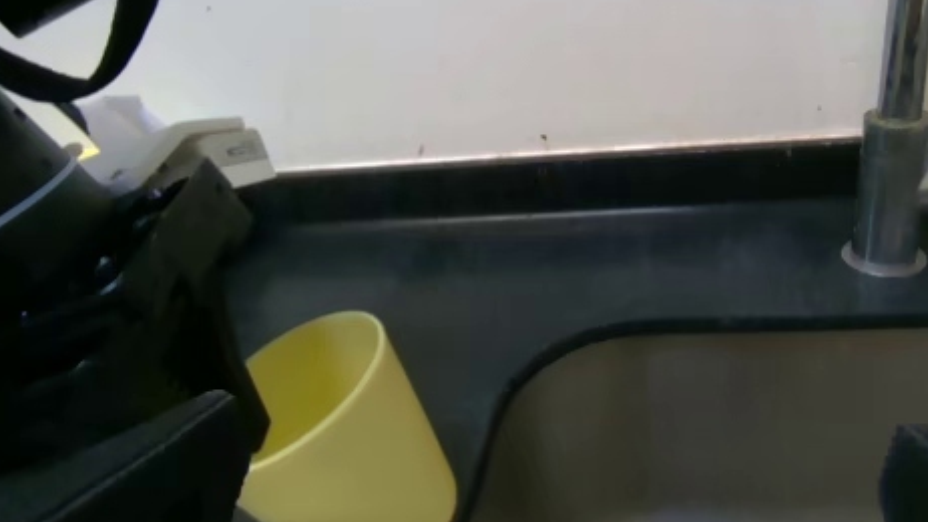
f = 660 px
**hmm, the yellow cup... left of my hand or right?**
left

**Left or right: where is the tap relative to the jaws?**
right

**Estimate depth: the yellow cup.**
~213 mm

